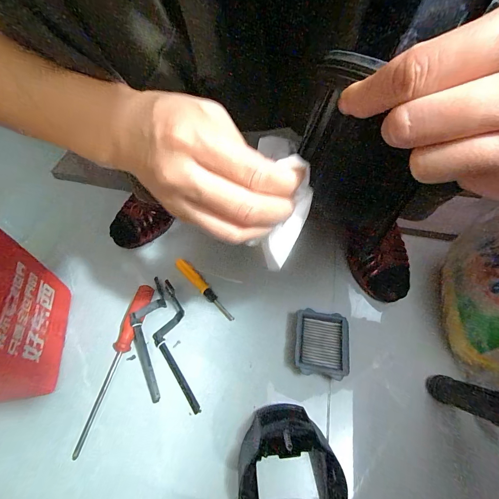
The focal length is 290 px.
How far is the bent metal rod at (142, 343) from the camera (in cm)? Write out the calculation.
Edge pixels: (159, 280), (151, 398)
Actual span across the view: about 16.7 cm
Span in pixels = sqrt((159 - 151)^2 + (398 - 280)^2) = 118 px
Depth = focal length * actual span / span in pixels = 290 * 16.7 / 118 = 41.0 cm
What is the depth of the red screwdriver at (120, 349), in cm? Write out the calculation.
Edge pixels: (147, 285), (73, 460)
Actual span across the view: about 25.5 cm
Span in pixels = sqrt((147 - 73)^2 + (460 - 285)^2) = 190 px
Depth = focal length * actual span / span in pixels = 290 * 25.5 / 190 = 38.9 cm
